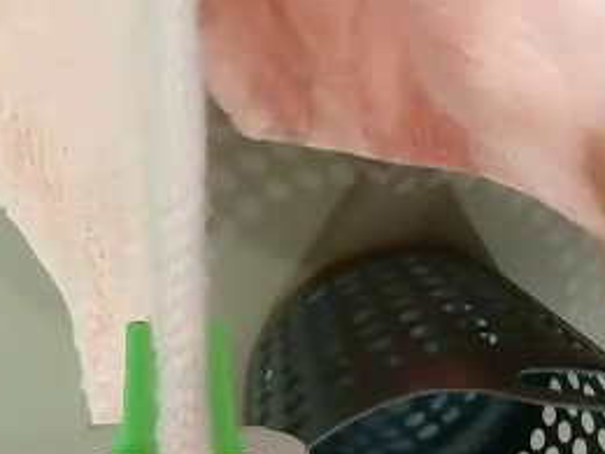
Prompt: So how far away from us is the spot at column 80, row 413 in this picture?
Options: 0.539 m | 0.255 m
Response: 0.539 m

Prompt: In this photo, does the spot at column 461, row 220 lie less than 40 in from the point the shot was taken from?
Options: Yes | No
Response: Yes

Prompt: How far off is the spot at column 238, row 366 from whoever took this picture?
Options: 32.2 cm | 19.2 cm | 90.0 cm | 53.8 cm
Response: 53.8 cm

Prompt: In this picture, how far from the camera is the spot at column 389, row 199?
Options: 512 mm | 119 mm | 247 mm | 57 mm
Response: 512 mm

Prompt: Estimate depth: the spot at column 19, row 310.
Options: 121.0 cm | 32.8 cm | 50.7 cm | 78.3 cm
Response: 50.7 cm

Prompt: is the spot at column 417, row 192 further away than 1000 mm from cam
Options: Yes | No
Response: No

